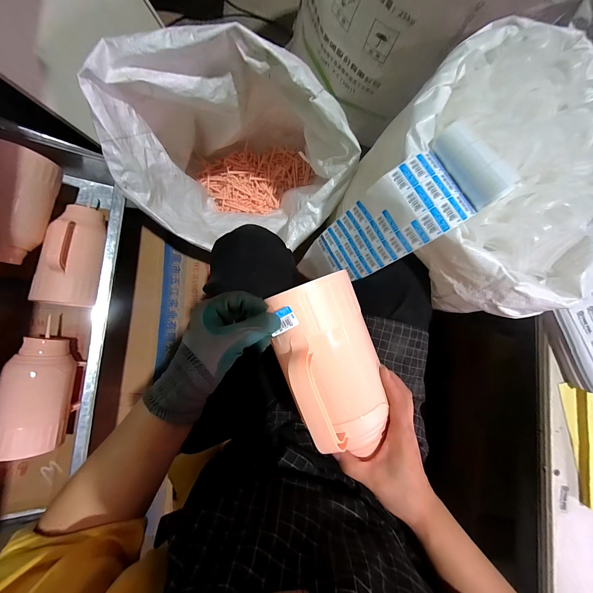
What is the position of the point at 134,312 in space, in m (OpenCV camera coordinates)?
(-0.538, 0.054, 0.868)

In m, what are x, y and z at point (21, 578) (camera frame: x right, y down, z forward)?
(-0.220, 0.226, 0.209)

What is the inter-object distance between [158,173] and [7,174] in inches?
11.29

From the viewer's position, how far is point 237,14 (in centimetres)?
116.0

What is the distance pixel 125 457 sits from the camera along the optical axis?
264 mm

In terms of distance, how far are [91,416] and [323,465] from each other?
565 millimetres

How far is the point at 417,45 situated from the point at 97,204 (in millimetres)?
926

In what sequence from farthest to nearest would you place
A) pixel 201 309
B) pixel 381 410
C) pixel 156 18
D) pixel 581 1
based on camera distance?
pixel 156 18
pixel 581 1
pixel 381 410
pixel 201 309

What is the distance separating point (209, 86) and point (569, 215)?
71.9 centimetres

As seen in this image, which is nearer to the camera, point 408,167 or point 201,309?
point 201,309

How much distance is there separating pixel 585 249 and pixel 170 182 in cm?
86.7

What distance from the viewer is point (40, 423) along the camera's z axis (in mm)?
593

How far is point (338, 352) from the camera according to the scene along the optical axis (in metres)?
0.330

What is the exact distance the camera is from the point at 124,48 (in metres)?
0.502

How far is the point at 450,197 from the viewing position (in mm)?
344

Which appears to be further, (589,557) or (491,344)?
(491,344)

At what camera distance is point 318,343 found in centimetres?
32.0

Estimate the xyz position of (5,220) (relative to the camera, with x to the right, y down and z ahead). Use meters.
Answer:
(-0.620, -0.163, 0.557)

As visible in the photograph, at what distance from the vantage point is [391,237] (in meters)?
0.390

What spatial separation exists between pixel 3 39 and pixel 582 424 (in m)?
1.287

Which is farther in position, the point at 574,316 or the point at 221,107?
the point at 221,107

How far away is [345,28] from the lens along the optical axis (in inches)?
25.32

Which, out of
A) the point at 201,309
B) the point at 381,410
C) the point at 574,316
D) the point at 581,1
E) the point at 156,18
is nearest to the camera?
the point at 201,309
